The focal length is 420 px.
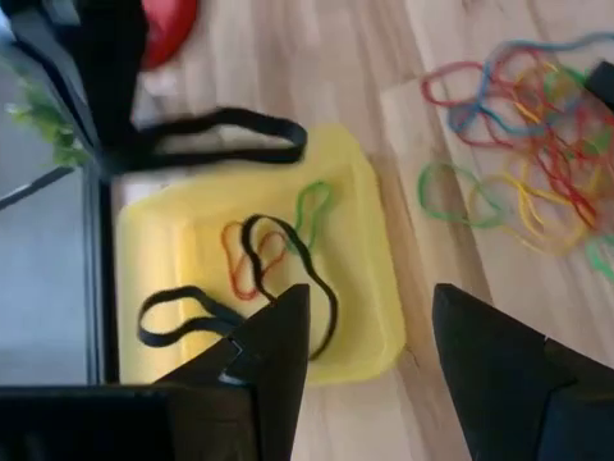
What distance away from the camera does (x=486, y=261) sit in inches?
11.61

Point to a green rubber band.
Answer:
[302, 217]

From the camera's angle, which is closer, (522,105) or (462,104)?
(522,105)

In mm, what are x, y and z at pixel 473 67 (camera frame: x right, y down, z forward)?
(136, -132, 325)

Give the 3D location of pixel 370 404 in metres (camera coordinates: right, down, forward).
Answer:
(0.050, 0.137, 0.323)

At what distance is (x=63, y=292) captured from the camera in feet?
6.93

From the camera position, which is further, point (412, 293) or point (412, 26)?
point (412, 26)

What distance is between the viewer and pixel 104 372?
0.47 meters

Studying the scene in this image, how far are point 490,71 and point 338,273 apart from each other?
0.21m

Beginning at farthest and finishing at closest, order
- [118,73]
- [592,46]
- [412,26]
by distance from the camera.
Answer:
[412,26]
[592,46]
[118,73]

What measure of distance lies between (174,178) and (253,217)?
0.13m

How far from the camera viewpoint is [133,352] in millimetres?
397

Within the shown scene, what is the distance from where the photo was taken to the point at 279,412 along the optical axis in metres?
0.07

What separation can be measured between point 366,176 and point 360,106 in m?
0.08

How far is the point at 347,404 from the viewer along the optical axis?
13.09 inches

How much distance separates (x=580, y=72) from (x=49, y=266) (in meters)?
2.46

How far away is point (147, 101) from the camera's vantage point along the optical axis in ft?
1.69

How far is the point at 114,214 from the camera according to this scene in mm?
534
